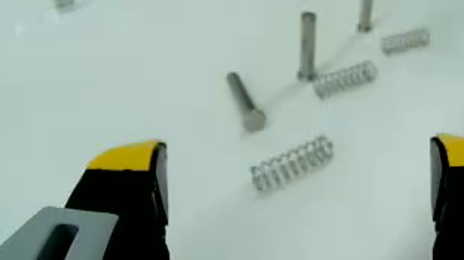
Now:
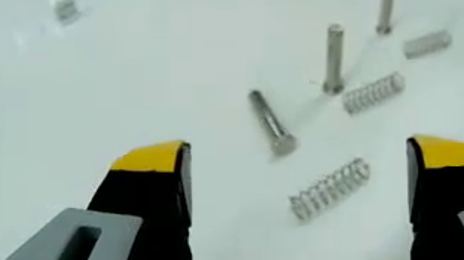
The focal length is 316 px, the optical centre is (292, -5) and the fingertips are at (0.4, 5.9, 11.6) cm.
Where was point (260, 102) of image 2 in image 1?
[237, 83]
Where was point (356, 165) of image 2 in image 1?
[320, 143]
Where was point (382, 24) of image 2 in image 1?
[363, 22]
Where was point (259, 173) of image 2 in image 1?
[230, 148]
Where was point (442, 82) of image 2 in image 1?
[420, 76]
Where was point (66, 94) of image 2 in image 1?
[55, 73]
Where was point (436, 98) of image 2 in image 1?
[413, 91]
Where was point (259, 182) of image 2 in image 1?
[227, 154]
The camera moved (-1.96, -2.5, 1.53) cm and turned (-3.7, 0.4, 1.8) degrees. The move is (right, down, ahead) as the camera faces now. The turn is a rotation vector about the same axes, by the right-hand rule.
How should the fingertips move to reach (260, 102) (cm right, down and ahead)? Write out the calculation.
Same point in image 1: (237, 83)
Lens distortion: small
Corrected for the turn = (237, 83) rotated by (3.7, -0.4, -1.8) degrees = (238, 63)
Shift in y = 63 - 102 = -39 px
Pixels from centre = 63 - (-5) = 68 px
Depth = (focal length · move down - pixels from centre · move ahead) / shift = (316 · (-2.5) - 68 · 1.53) / (-39) = (-790 - 104.04) / (-39) = -894.04 / (-39) = 22.9 cm
Right of the camera ≈ -2.4 cm
Down from the camera ≈ 8.1 cm
Offset = (right, down, depth) - fingertips = (-2.4, 8.1, 22.9) - (0.4, 5.9, 11.6) = (-2.8, 2.2, 11.3) cm
Is that point where the fingertips would close? no
